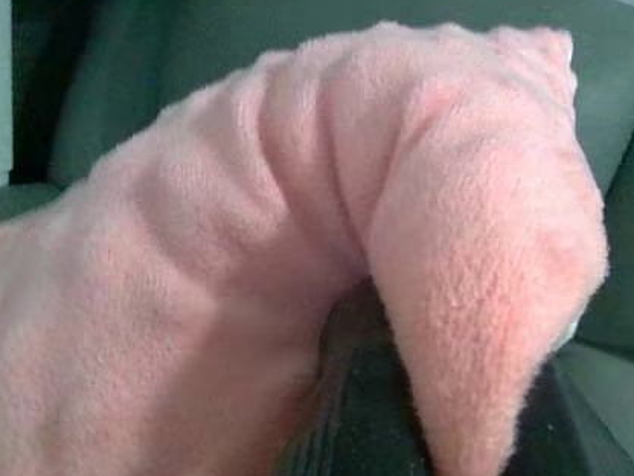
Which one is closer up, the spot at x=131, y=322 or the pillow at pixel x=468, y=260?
pillow at pixel x=468, y=260
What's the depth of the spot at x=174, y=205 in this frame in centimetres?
10.5
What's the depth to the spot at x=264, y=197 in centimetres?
10.1
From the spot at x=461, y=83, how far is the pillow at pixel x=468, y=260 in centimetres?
3.6
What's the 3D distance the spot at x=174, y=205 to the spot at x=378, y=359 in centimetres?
5.2
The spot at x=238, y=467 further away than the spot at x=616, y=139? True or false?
false
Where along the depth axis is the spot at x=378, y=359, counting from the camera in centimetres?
6.7
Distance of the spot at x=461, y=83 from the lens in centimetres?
8.7
